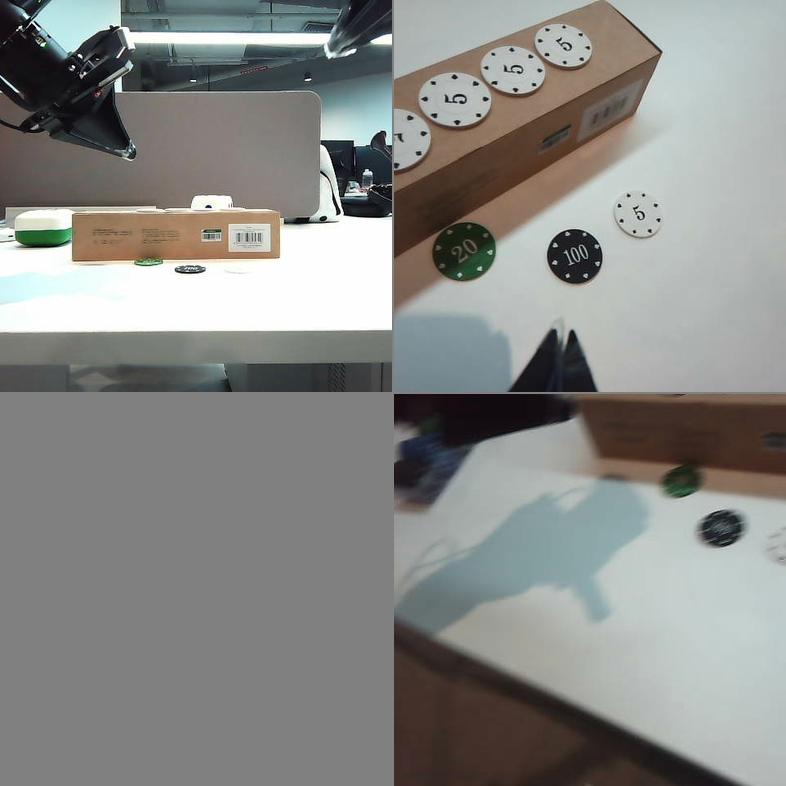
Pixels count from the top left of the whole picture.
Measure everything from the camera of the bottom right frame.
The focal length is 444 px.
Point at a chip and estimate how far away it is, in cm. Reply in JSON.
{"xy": [681, 480], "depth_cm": 41.4}
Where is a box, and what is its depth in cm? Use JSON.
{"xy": [748, 431], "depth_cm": 36.1}
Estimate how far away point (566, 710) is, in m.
0.34
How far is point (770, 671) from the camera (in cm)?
29.8
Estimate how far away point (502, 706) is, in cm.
116.1
